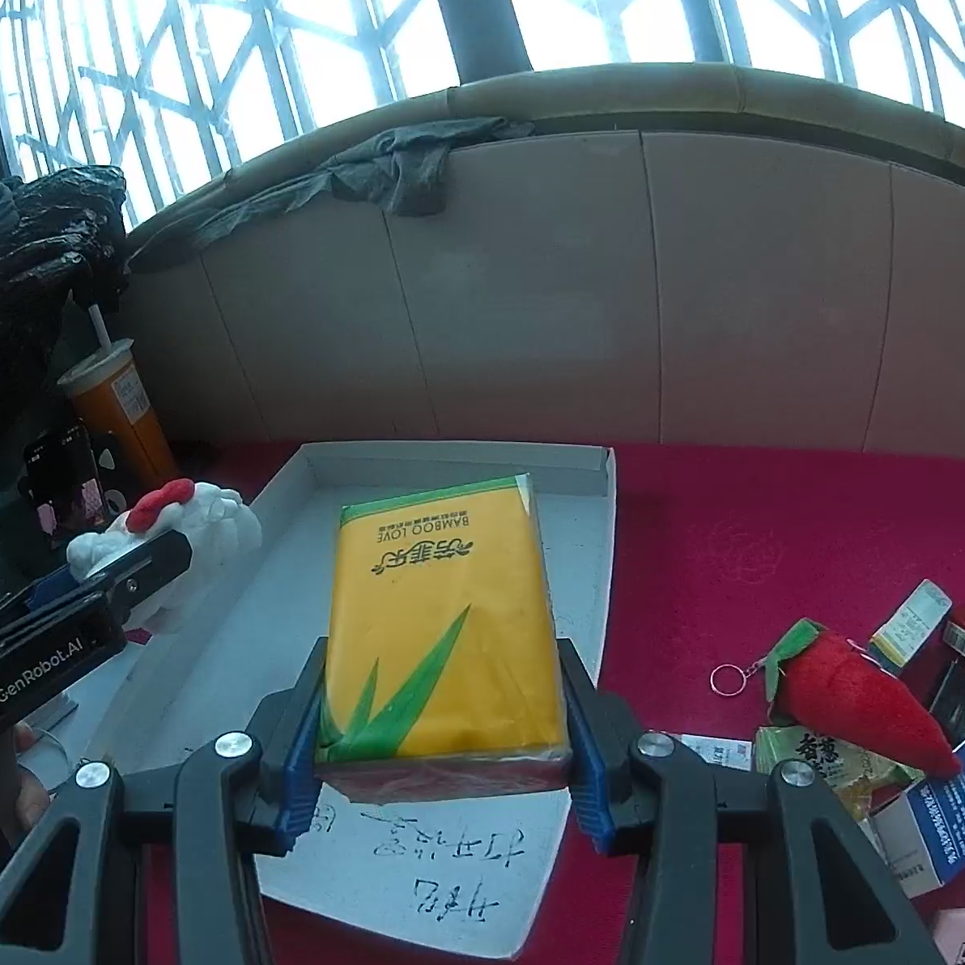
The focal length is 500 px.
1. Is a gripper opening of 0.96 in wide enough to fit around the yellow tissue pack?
No
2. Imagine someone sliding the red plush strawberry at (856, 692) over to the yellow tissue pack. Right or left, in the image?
Left
